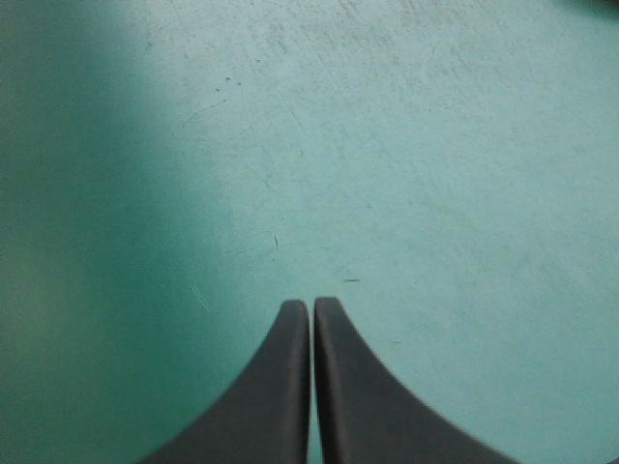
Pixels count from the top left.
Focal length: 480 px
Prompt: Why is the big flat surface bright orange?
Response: The surface isn't orange; it's a teal-green colour.

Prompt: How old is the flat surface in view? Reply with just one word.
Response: Unknown

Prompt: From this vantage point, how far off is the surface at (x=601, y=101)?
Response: About 0.341 m.

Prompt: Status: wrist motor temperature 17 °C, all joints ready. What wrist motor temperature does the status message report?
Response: 17 °C

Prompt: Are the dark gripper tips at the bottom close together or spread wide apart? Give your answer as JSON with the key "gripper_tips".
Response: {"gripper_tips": "close together"}

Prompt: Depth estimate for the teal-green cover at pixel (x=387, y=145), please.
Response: About 0.327 m.

